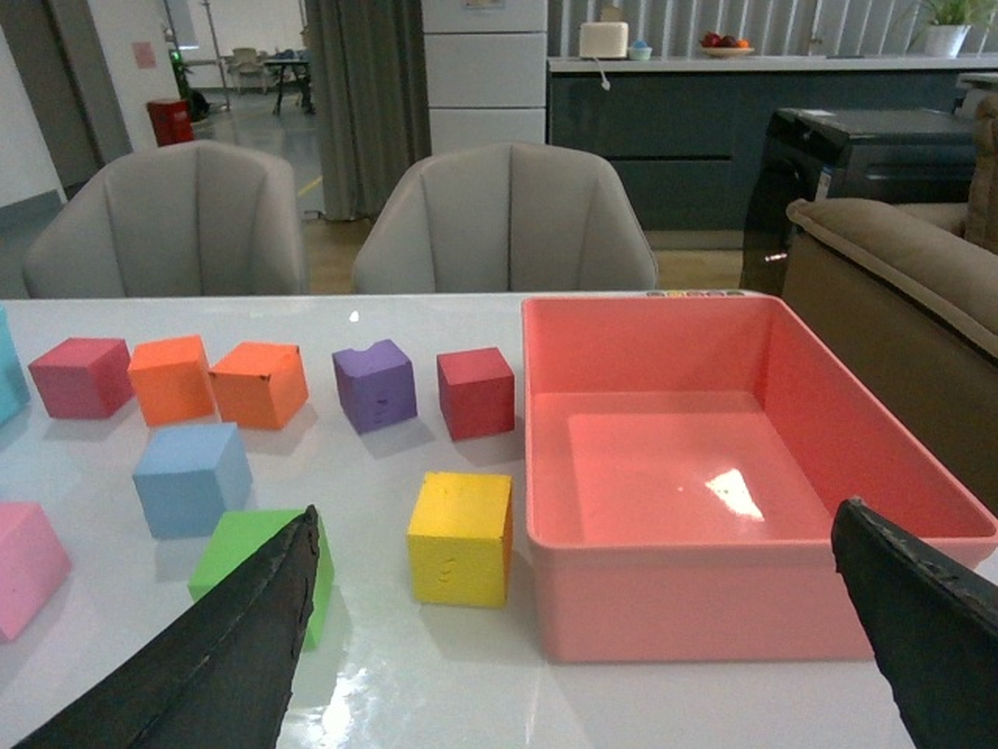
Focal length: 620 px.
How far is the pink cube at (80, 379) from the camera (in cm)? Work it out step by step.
Physical size ~ 8.0 cm
Edges: (78, 338), (82, 418)
Size in pixels = sqrt((82 - 78)**2 + (418 - 338)**2) = 80 px
Distance from the camera = focal length * physical size / size in pixels = 620 * 8.0 / 80 = 62.0 cm
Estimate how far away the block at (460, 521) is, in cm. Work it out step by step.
Physical size ~ 8.5 cm
Edges: (457, 605), (462, 474)
Size in pixels = sqrt((462 - 457)**2 + (605 - 474)**2) = 131 px
Distance from the camera = focal length * physical size / size in pixels = 620 * 8.5 / 131 = 40.2 cm
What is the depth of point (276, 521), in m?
0.389
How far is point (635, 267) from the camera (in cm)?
96.2
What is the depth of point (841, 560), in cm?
9.8
